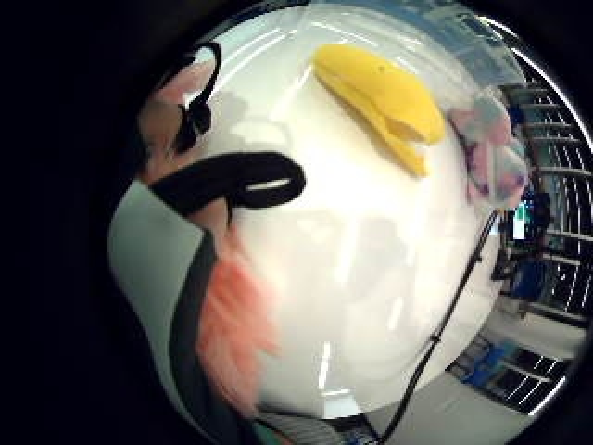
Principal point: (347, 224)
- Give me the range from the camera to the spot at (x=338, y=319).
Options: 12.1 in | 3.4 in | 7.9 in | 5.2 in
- 3.4 in
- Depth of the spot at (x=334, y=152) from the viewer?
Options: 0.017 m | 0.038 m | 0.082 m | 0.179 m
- 0.082 m
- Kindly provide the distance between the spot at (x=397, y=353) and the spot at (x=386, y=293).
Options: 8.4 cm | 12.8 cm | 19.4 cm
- 8.4 cm
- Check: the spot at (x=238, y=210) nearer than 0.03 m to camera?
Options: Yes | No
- No
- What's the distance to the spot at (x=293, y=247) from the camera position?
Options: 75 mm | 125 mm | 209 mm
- 75 mm
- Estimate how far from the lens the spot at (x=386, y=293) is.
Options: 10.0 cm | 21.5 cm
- 10.0 cm
